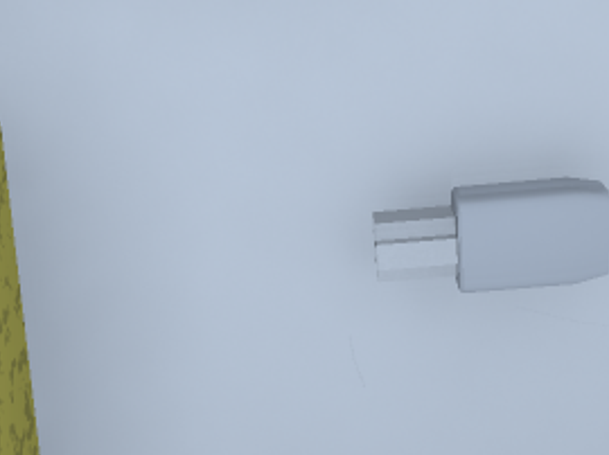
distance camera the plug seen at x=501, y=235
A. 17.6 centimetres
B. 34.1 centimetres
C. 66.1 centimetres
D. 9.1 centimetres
A.

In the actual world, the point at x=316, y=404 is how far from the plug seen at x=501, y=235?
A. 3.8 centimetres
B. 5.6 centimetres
B.

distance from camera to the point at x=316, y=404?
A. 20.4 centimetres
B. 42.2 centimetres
A.

